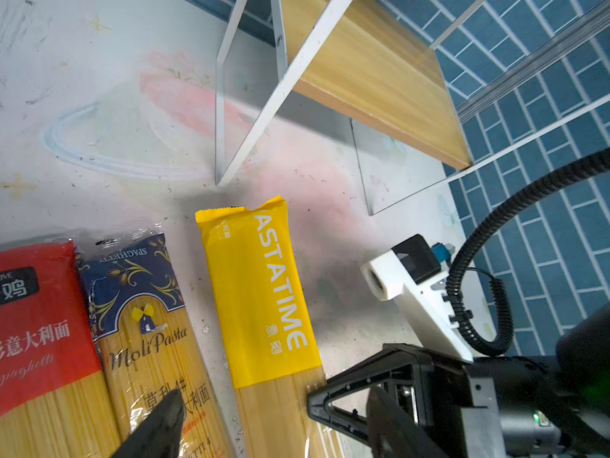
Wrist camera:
Is the yellow pack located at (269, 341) still farther away than 4 cm along the line the tool tip is pointing? Reply YES or NO.
=> YES.
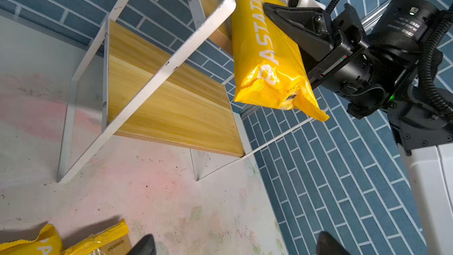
Is the outer yellow pack located at (271, 80) still farther away than 20 cm along the line the tool tip is pointing? Reply YES or NO.
=> NO.
